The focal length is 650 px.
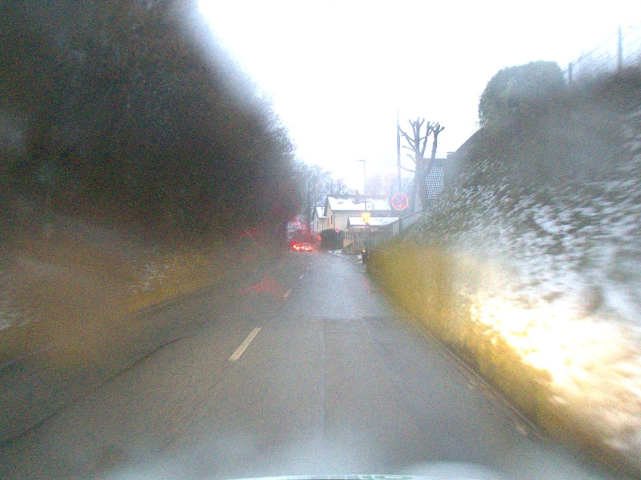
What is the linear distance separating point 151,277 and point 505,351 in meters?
11.9

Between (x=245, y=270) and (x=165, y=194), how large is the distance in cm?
982

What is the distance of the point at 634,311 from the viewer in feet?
18.0

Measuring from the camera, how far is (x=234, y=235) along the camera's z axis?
115 ft

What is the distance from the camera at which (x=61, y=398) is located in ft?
21.8

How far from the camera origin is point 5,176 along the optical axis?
39.9 feet

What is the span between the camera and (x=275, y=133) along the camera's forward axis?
94.3 ft

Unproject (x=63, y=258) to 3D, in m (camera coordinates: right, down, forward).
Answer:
(-5.17, 0.35, 13.07)

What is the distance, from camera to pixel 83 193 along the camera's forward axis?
17.1 metres

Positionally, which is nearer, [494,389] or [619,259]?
[619,259]

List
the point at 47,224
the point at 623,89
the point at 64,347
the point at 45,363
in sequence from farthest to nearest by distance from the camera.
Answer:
the point at 47,224 → the point at 64,347 → the point at 623,89 → the point at 45,363

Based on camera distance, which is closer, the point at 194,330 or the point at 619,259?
the point at 619,259

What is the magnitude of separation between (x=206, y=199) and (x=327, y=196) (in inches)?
1041

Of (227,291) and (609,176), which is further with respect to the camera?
(227,291)

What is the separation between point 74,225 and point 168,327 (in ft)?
15.1

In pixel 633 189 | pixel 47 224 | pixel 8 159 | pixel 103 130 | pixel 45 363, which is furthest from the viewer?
pixel 103 130

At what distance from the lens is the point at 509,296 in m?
7.81

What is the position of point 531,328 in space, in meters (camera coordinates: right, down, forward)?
(2.16, 0.86, 6.58)

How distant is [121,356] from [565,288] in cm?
581

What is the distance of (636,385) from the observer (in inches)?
182

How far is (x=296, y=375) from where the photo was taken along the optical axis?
7496mm

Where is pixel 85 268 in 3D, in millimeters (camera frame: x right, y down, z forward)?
(-4892, 565, 13533)

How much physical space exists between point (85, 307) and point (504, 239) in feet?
24.3
